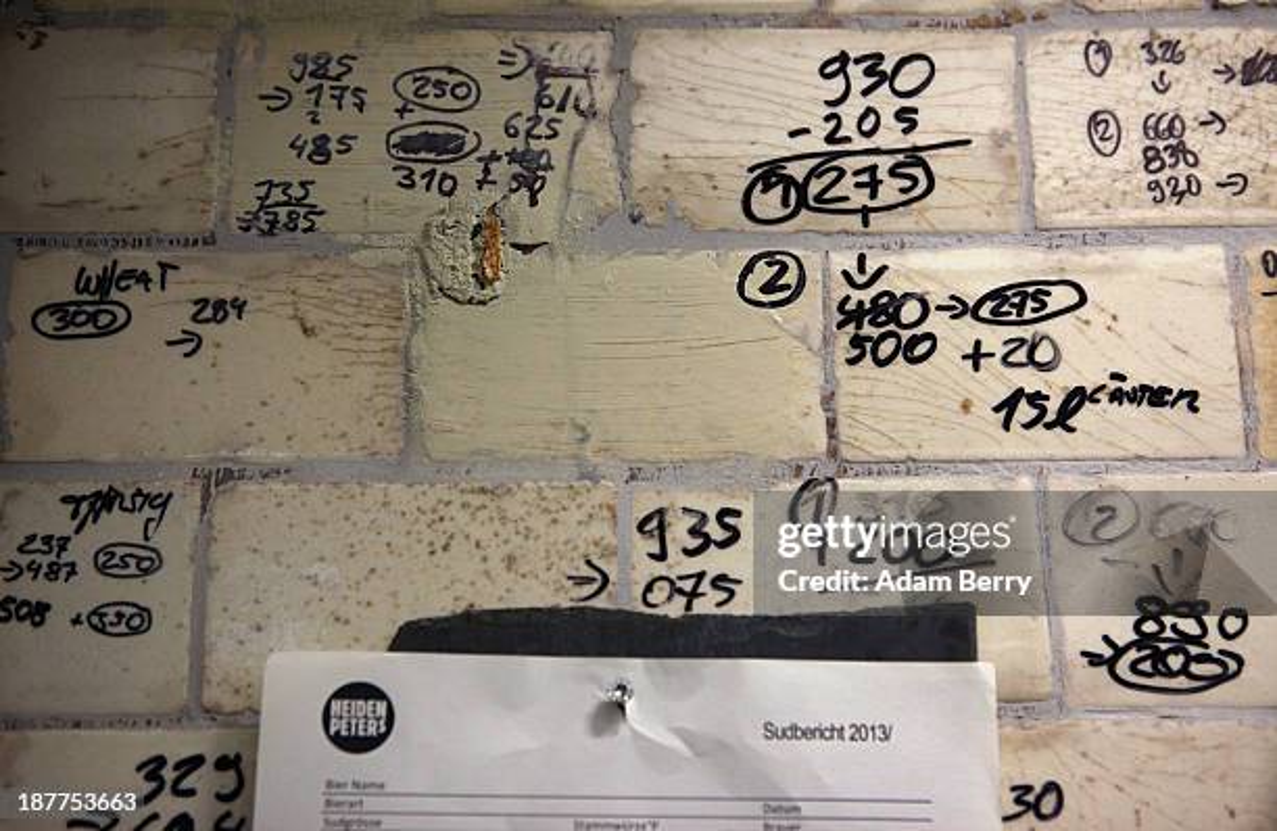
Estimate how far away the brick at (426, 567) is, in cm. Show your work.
Endpoints: (206, 598), (609, 598)
True size ≈ 11.9 cm
Size in the image = 609 - 206 = 403 px
Focal length ≈ 1150 px
Distance from the camera = focal length * true size / size in the image = 1150 * 11.9 / 403 = 34.0 cm
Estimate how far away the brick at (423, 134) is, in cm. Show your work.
Endpoints: (233, 132), (612, 137)
True size ≈ 12.1 cm
Size in the image = sqrt((612 - 233)^2 + (137 - 132)^2) = 379 px
Distance from the camera = focal length * true size / size in the image = 1150 * 12.1 / 379 = 36.7 cm
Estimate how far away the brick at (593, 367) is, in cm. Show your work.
Endpoints: (412, 359), (821, 354)
True size ≈ 12.5 cm
Size in the image = sqrt((821 - 412)^2 + (359 - 354)^2) = 409 px
Distance from the camera = focal length * true size / size in the image = 1150 * 12.5 / 409 = 35.1 cm
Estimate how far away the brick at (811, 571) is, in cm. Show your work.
Endpoints: (630, 587), (1045, 595)
True size ≈ 12.3 cm
Size in the image = sqrt((1045 - 630)^2 + (595 - 587)^2) = 415 px
Distance from the camera = focal length * true size / size in the image = 1150 * 12.3 / 415 = 34.1 cm
